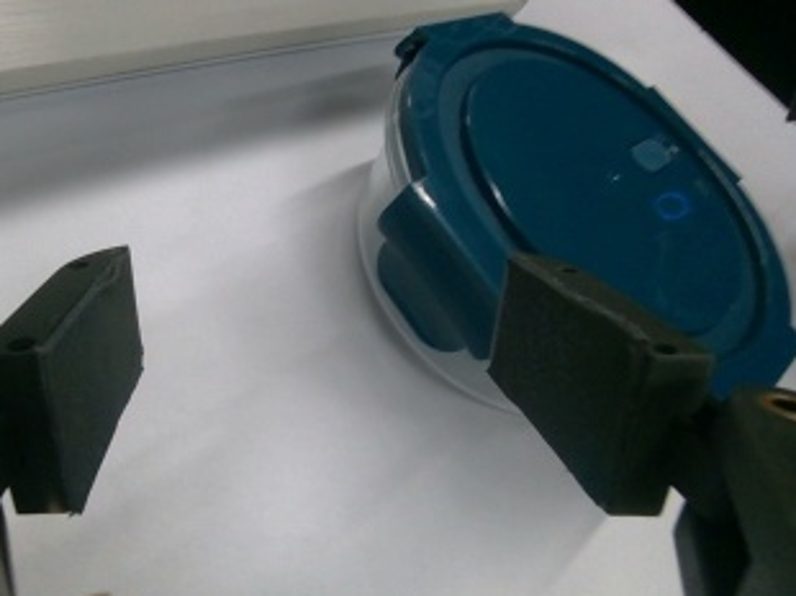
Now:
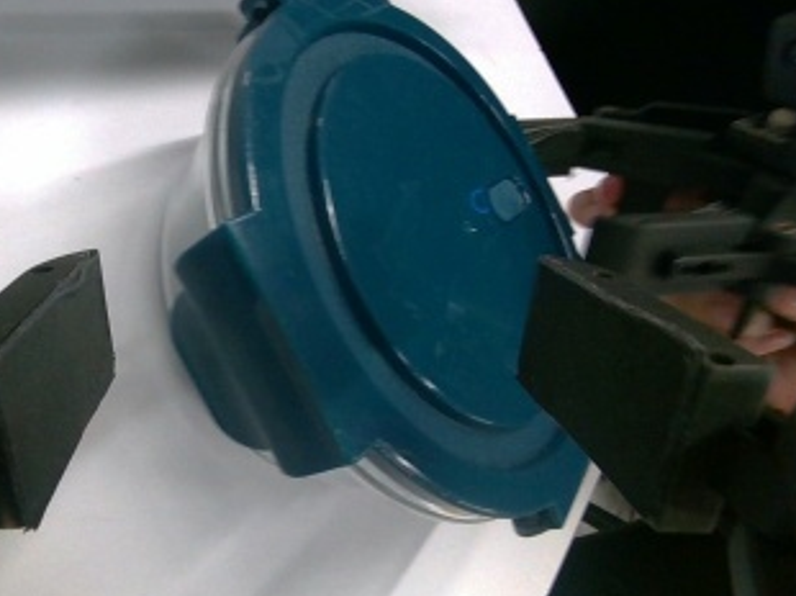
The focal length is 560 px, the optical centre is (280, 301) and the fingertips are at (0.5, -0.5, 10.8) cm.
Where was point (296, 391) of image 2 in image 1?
[479, 297]
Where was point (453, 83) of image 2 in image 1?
[582, 70]
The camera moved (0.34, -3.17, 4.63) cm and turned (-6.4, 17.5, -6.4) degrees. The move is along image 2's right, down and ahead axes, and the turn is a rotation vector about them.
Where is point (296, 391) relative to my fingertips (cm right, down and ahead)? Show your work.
Match in image 1: (479, 297)
Lens distortion: small
With the camera's turn undone = (479, 297) rotated by (6.4, -17.5, 6.4) degrees = (304, 248)
Disparity in y = 248 − 391 = -143 px
Pixels from centre = 248 − 301 = -53 px
Depth = (focal length × move down − pixels from centre × move ahead) / disparity = (560 × (-3.17) − (-53) × 4.63) / (-143) = (-1775.2 − (-245.39)) / (-143) = -1529.81 / (-143) = 10.7 cm
Right of the camera = (x − centre x) × depth / focal length = (296 − 280) × 10.7 / 560 = 0.3 cm
Down from the camera = (y − centre y) × depth / focal length = (391 − 301) × 10.7 / 560 = 1.7 cm
Offset = (right, down, depth) − fingertips = (0.3, 1.7, 10.7) − (0.5, -0.5, 10.8) = (-0.2, 2.2, -0.1) cm
Would the fingertips close on that exact spot? no
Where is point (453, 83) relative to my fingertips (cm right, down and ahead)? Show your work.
Match in image 1: (582, 70)
Lens distortion: small
With the camera's turn undone = (582, 70) rotated by (6.4, -17.5, 6.4) degrees = (421, 49)
Disparity in y = 49 − 83 = -34 px
Pixels from centre = 49 − 301 = -252 px
Depth = (focal length × move down − pixels from centre × move ahead) / disparity = (560 × (-3.17) − (-252) × 4.63) / (-34) = (-1775.2 − (-1166.76)) / (-34) = -608.44 / (-34) = 17.9 cm
Right of the camera = (x − centre x) × depth / focal length = (453 − 280) × 17.9 / 560 = 5.5 cm
Down from the camera = (y − centre y) × depth / focal length = (83 − 301) × 17.9 / 560 = -7.0 cm
Offset = (right, down, depth) − fingertips = (5.5, -7.0, 17.9) − (0.5, -0.5, 10.8) = (5.0, -6.5, 7.1) cm
Would the fingertips close on that exact spot? no
